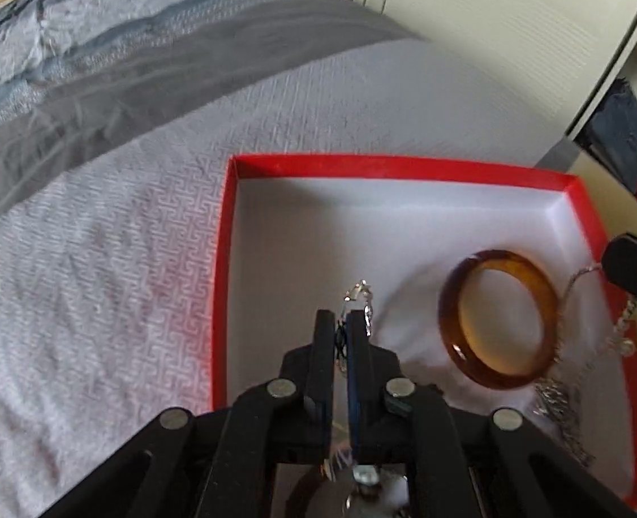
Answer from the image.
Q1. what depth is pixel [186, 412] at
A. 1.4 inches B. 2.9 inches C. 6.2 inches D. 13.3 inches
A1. B

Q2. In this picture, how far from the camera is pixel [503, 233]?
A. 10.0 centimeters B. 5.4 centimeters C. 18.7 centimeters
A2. C

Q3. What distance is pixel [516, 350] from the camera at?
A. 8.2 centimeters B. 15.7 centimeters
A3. B

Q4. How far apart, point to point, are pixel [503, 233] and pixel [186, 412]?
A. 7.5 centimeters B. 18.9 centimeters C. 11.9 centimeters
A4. B

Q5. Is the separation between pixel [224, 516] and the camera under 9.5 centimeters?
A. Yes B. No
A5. A

